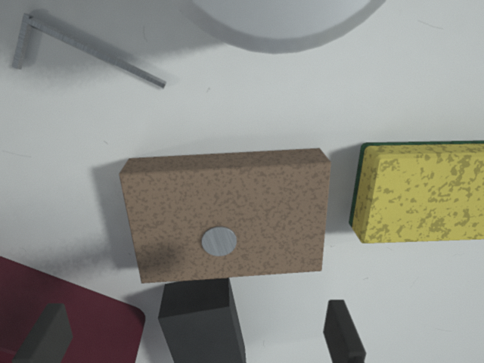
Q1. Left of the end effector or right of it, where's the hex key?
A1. left

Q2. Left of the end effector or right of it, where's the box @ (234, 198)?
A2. right

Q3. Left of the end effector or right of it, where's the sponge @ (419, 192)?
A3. right

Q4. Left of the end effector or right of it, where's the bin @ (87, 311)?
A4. left

